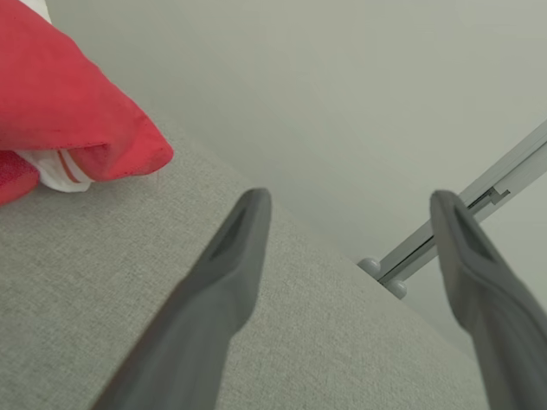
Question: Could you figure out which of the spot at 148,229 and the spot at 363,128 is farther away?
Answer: the spot at 363,128

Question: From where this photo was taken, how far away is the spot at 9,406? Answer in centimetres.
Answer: 20.5 centimeters

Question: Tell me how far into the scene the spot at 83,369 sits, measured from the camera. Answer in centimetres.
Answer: 23.0 centimeters

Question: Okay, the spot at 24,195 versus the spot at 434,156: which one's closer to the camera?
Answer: the spot at 24,195

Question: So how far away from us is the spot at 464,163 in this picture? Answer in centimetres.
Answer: 65.4 centimeters

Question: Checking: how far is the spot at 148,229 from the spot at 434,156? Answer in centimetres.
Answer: 50.0 centimeters

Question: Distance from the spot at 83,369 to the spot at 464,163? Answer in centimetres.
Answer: 60.3 centimeters

